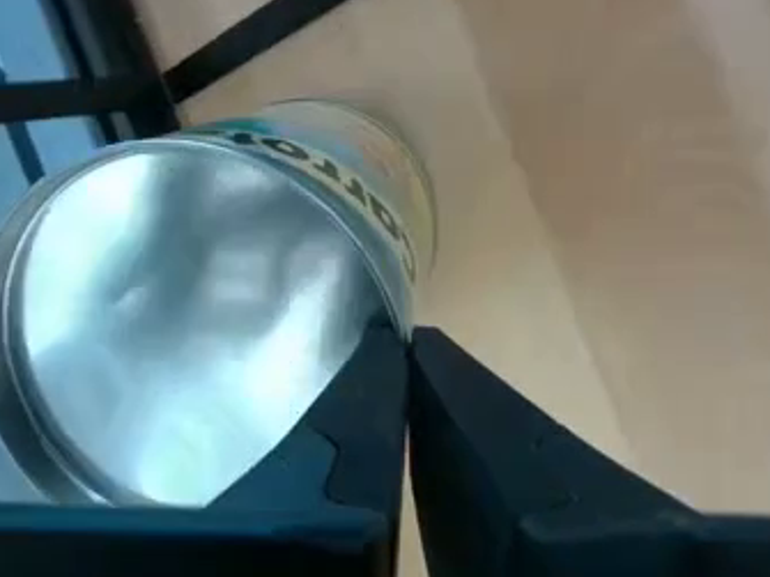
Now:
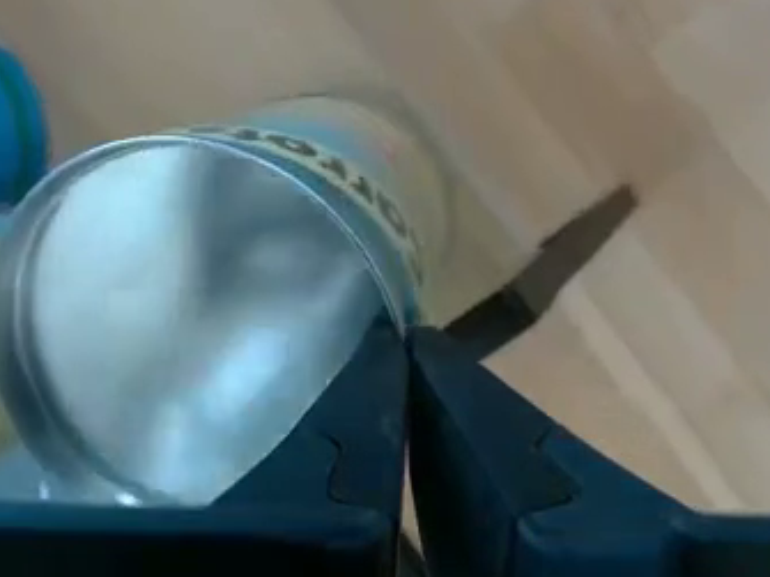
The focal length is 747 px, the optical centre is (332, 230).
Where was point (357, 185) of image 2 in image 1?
moved
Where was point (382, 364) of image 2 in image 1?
on the gripper
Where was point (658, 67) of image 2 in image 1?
out of view
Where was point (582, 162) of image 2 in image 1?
out of view
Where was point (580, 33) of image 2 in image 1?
out of view
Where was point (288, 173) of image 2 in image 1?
moved
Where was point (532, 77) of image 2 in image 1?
out of view
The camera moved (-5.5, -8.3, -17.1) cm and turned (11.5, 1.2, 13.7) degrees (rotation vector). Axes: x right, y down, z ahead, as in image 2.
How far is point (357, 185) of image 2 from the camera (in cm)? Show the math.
Same point in image 1: it moved, so can't triangulate
Depth ≈ 12.4 cm
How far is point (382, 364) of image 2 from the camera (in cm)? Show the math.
Same point in image 1: it moves with the camera, so can't triangulate
Depth ≈ 9.1 cm
